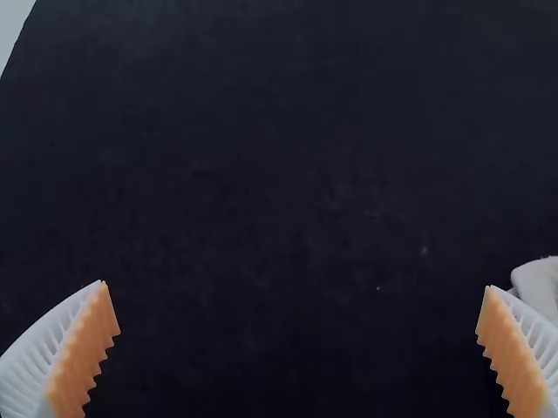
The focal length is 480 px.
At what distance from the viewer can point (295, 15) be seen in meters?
0.394

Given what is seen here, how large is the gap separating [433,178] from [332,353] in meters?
0.129

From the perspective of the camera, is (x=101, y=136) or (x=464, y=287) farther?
(x=101, y=136)

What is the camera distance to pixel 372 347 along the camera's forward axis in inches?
8.63

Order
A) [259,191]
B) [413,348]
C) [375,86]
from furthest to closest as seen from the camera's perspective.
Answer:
1. [375,86]
2. [259,191]
3. [413,348]

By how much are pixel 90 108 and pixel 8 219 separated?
106 mm

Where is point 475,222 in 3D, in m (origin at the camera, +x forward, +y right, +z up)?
(0.267, 0.103, -0.003)

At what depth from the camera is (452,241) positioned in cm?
25.8

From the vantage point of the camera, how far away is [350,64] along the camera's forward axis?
0.351 m

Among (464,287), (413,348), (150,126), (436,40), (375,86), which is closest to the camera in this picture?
(413,348)

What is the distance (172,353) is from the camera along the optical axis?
21.1cm

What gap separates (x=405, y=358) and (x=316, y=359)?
0.141 ft

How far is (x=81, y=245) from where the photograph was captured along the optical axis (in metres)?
0.242

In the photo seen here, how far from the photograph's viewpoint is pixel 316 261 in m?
0.246

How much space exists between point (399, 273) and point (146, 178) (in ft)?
0.508

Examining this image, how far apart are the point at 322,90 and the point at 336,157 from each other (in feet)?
0.216

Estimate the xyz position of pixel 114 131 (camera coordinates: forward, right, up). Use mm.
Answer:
(296, -124, 58)

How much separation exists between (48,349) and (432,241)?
0.720 ft

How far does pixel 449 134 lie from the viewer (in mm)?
311

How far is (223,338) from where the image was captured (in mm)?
218

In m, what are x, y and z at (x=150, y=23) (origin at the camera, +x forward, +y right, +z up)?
(0.381, -0.135, 0.174)

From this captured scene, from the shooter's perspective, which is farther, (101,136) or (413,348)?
(101,136)

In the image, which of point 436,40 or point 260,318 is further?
point 436,40
